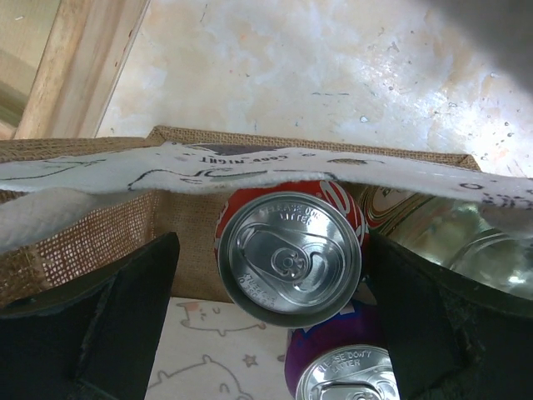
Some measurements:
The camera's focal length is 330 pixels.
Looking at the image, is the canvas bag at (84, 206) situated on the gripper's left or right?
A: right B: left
B: left
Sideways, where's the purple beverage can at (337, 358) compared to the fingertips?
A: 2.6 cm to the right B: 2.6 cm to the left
A: 2.6 cm to the right
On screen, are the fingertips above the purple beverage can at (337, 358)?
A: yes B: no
A: yes
